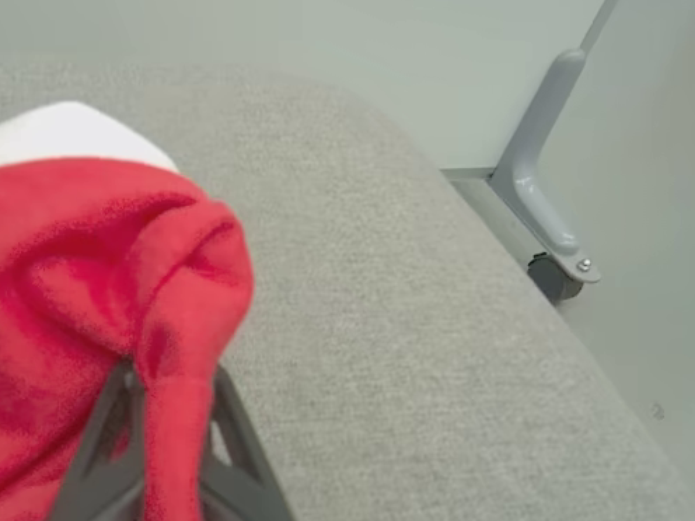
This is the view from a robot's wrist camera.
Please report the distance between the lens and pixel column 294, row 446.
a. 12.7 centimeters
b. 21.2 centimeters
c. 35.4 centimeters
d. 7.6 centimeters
b.
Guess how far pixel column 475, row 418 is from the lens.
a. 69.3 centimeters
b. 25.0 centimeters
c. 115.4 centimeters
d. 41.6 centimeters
b.
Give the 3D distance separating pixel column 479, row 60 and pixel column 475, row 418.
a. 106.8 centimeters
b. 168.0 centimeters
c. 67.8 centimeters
c.
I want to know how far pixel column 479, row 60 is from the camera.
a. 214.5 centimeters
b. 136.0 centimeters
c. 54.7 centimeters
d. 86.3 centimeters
d.
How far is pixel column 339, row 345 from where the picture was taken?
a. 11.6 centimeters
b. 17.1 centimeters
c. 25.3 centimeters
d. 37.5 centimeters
c.
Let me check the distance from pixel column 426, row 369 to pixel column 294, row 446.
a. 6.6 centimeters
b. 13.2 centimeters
a.
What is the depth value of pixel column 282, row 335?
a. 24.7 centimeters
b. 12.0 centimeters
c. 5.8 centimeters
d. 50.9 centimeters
a.
